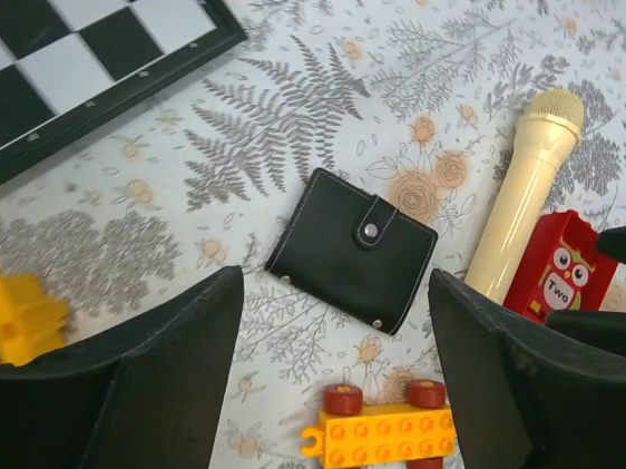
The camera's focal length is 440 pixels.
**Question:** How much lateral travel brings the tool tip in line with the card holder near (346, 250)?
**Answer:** right: 6mm

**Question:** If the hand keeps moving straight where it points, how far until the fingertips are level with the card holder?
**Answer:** roughly 98mm

